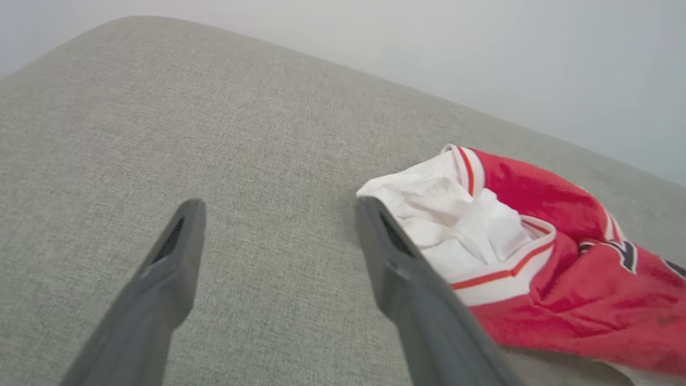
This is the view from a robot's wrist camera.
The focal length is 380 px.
The point at 673,34 closer than the point at 625,173? Yes or no? -> No.
Please report the distance between the lens and the point at 243,235. -> 22.2 centimetres.
What's the camera's distance to the point at 253,73? -> 36.7 centimetres.
What's the camera depth reading for the point at 401,3? -> 57.0 centimetres.
In this image, is the point at 403,287 over 4 centimetres away from the camera? Yes or no? -> Yes.
What's the z-distance of the point at 149,274 from the camera? -> 7.3 centimetres.
